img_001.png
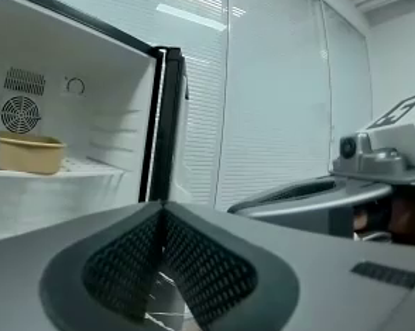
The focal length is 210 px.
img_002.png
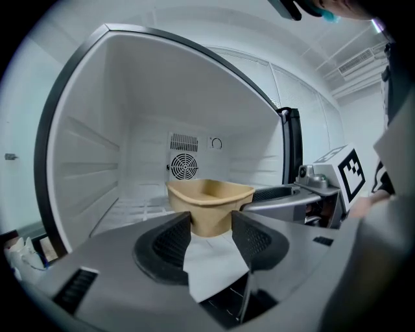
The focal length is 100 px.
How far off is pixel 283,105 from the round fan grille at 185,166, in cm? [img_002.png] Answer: approx. 118.6 centimeters
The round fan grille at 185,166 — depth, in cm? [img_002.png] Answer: approx. 28.9 centimeters
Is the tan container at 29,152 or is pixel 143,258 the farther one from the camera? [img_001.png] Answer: the tan container at 29,152
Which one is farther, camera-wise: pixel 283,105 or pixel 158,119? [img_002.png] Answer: pixel 283,105
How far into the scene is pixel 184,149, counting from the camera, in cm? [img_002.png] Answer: approx. 29.8 centimeters
